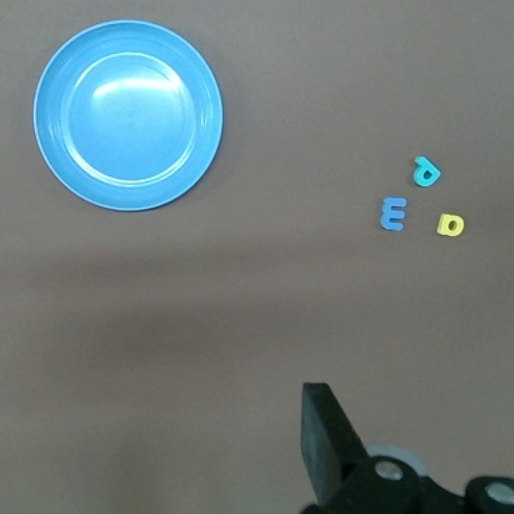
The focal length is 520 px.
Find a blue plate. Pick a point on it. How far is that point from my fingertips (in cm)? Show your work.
Where the fingertips would meet: at (149, 395), depth ≈ 16.4 cm
Blue plate: at (128, 107), depth ≈ 56.1 cm
Ahead = object depth - fingertip depth = 56.1 - 16.4 = 39.7 cm
Right of the fingertips ≈ -4.7 cm
Down from the fingertips ≈ -15.9 cm
Straight-line distance = sqrt(ahead^2 + right^2 + down^2) = sqrt(39.7^2 + (-4.7)^2 + (-15.9)^2) = 43.0 cm
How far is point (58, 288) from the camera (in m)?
0.59
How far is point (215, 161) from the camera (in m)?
0.58
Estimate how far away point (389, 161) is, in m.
0.58
